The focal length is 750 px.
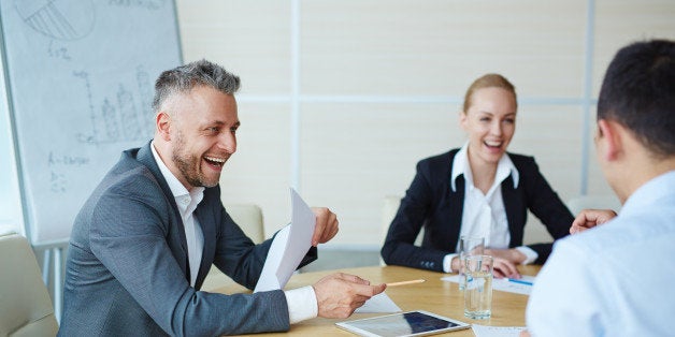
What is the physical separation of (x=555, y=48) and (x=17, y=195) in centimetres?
251

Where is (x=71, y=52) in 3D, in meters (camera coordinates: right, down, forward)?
(-1.06, -0.46, 2.98)

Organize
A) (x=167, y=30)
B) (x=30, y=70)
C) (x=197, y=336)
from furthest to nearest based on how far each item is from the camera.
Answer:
(x=167, y=30) > (x=30, y=70) > (x=197, y=336)

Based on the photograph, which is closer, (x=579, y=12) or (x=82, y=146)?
(x=82, y=146)

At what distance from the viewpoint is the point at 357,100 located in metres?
3.64

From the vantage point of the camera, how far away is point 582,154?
373 cm

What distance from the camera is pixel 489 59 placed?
365 centimetres

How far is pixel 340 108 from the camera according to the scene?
3650mm

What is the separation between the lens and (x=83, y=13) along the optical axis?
3.03 meters

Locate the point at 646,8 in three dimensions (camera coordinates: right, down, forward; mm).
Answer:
(1505, -783, 3652)

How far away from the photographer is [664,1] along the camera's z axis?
3658mm

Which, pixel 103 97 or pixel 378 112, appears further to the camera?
pixel 378 112

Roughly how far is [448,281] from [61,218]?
1548 millimetres

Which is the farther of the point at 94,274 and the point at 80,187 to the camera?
the point at 80,187

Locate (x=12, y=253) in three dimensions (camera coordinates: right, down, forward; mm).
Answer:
(-781, 205, 1801)

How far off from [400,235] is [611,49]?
1.73m

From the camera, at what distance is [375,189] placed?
146 inches

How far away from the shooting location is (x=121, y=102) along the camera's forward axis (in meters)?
3.12

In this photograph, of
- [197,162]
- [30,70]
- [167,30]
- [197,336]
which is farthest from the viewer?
[167,30]

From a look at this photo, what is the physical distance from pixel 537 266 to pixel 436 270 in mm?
359

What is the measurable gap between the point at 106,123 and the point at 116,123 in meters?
0.05

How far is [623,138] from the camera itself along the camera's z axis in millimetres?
1040

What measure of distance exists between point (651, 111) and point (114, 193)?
1192mm
